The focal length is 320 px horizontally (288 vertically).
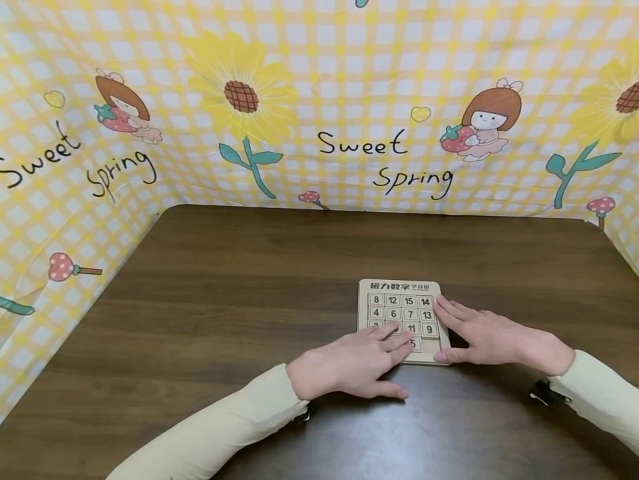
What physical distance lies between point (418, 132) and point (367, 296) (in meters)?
0.330

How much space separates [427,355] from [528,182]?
0.435 m

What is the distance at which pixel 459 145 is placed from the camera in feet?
1.875

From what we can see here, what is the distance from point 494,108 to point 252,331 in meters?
0.567

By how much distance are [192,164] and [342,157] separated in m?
0.306

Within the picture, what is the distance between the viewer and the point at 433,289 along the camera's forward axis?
57.2 centimetres

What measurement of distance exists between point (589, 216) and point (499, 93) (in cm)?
41.9

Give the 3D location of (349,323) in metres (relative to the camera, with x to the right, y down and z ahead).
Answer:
(0.052, 0.157, 0.549)

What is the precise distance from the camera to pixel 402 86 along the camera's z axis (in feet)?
1.621

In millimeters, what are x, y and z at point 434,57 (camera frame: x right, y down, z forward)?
(167, -293, 459)

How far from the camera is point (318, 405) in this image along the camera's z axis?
1.501 ft

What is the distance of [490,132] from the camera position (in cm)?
54.6

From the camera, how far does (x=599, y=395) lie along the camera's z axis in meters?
0.340

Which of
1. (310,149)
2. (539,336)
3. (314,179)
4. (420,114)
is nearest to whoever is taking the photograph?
(539,336)

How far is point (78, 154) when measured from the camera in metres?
0.596

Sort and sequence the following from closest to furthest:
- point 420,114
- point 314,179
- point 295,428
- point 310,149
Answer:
1. point 295,428
2. point 420,114
3. point 310,149
4. point 314,179

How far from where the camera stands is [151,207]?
78.2 cm

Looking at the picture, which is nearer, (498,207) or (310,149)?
(310,149)

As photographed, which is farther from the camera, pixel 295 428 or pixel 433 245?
pixel 433 245

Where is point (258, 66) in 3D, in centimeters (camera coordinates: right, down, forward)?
(-8.9, -28.2, 48.5)

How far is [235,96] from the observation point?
0.537m

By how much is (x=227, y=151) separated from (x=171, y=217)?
0.234 meters

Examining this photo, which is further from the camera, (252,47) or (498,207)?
(498,207)
